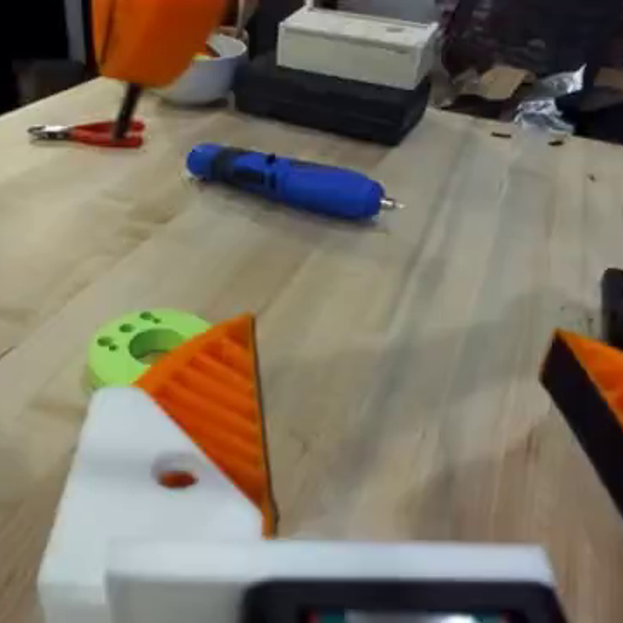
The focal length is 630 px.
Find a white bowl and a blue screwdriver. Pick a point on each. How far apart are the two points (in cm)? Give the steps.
White bowl: at (205, 80), depth: about 81.7 cm
Blue screwdriver: at (321, 189), depth: about 60.0 cm
Gap in the image plane: about 22.5 cm
Depth gap = 81.7 - 60.0 = 21.7 cm
Distance = sqrt(gap in the image plane^2 + depth gap^2) = sqrt(22.5^2 + 21.7^2) = 31.3 cm
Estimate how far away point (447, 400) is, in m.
0.420
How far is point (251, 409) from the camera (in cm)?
15.8
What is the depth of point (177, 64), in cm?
17.6
